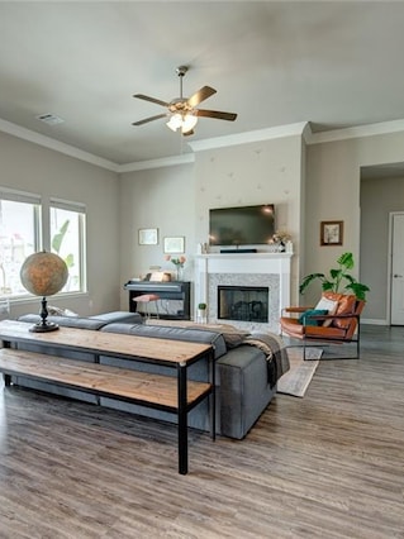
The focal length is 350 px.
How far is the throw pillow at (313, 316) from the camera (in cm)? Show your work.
Edges: (299, 318), (324, 320)
Physical span ~ 32.4 cm
Span in pixels = sqrt((324 - 299)**2 + (320 - 318)**2) = 25 px
Distance from the camera = focal length * physical span / span in pixels = 350 * 32.4 / 25 = 453.6 cm
